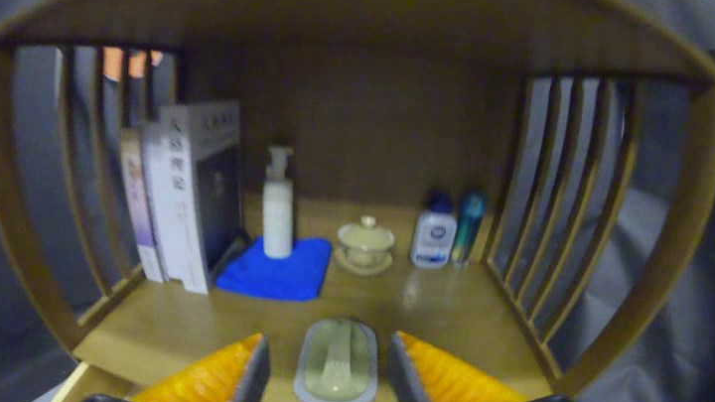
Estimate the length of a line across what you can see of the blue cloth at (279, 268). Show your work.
Physical span ≈ 14.2 cm
Edges: (225, 268), (326, 269)
Span in pixels = sqrt((326 - 225)^2 + (269 - 268)^2) = 101 px
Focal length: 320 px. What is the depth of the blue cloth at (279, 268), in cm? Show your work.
Depth = focal length * physical span / span in pixels = 320 * 14.2 / 101 = 45.0 cm
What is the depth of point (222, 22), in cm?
24.7
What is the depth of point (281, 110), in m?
0.44
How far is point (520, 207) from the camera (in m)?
0.41
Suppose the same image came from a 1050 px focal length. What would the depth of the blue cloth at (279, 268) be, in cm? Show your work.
Depth = focal length * physical span / span in pixels = 1050 * 14.2 / 101 = 147.6 cm
